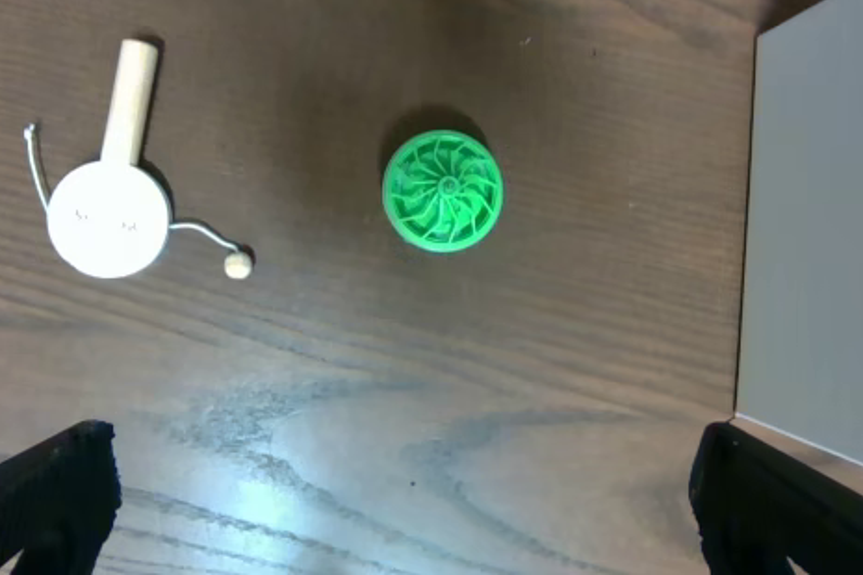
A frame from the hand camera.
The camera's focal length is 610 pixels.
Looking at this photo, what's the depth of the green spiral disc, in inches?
9.9 inches.

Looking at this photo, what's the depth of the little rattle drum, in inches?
10.2 inches.

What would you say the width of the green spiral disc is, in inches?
2.0 inches.

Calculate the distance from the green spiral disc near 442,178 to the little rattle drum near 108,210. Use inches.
5.7 inches.

